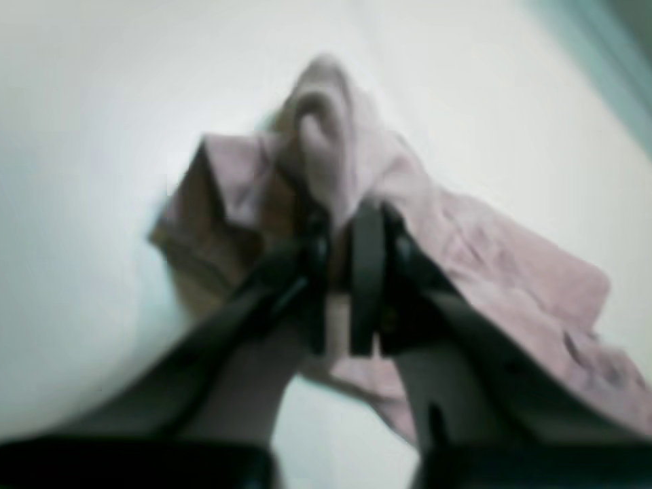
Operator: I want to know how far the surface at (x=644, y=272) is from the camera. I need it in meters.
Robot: 0.370 m
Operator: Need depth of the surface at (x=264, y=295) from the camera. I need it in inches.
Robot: 3.2 in
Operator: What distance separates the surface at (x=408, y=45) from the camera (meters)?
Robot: 0.265 m
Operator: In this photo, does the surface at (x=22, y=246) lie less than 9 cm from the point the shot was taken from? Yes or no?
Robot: no
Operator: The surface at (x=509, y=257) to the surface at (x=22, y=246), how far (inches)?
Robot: 10.9 in
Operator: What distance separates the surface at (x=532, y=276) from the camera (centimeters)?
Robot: 26.8 cm
